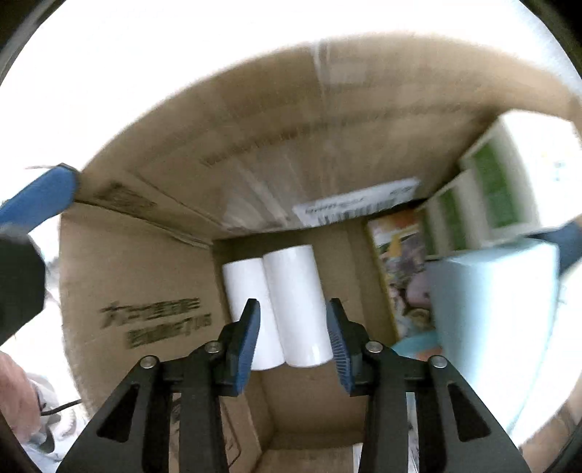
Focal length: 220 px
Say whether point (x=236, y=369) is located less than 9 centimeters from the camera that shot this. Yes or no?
yes
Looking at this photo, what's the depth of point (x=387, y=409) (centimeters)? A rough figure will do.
5 centimeters
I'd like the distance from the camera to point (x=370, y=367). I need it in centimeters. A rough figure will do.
7 centimeters
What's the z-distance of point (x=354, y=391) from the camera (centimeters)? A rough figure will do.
6 centimeters
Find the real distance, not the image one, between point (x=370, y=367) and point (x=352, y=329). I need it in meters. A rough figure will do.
0.02 meters
